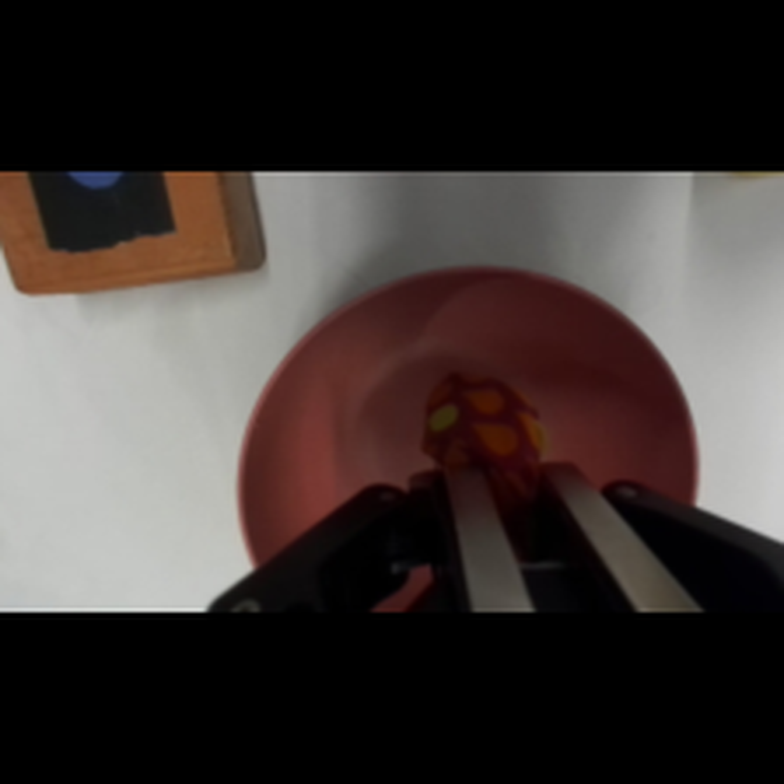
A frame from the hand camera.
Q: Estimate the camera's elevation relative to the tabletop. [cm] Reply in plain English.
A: The camera is at 20.9 centimeters.
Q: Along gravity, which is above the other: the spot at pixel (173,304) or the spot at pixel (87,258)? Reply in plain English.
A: It's the spot at pixel (87,258).
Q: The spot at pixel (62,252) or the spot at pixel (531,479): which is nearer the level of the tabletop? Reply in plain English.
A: It's the spot at pixel (62,252).
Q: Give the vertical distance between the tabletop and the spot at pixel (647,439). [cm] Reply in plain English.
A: Its height is 4.2 centimeters.
